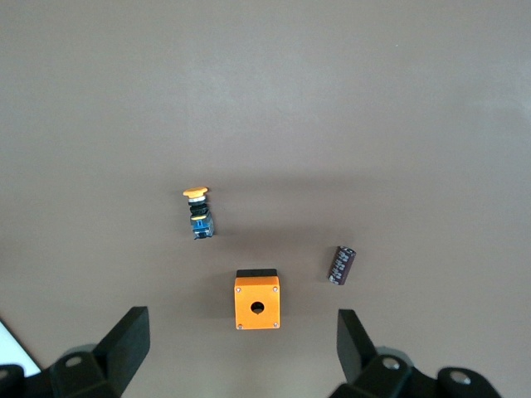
[request] right shift needed to reach the yellow-capped button near x=194, y=192? (Y/N)
[reply] N
[request] The yellow-capped button near x=194, y=192 — how far ahead of the fingertips along the approach axis? I need it in centimetres. Roughly is fine. Digits only.
[reply] 35
